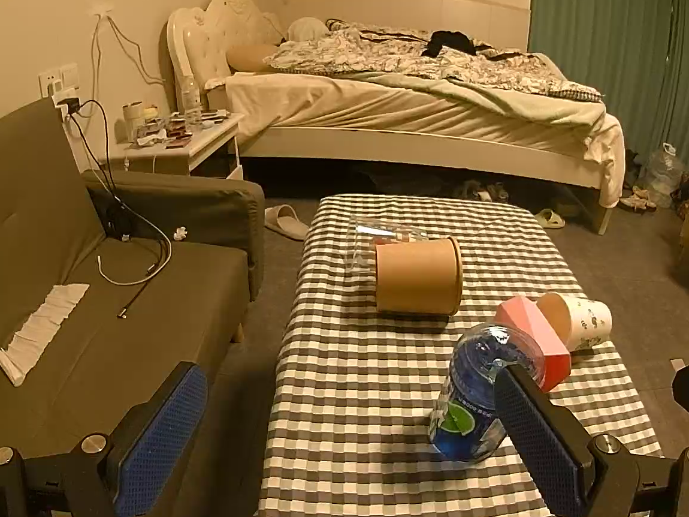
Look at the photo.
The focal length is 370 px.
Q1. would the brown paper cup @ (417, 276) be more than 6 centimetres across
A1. Yes.

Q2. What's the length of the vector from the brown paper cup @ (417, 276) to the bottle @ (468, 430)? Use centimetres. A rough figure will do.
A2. roughly 17 centimetres

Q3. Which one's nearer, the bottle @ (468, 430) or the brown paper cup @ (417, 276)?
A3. The bottle, by the look of it.

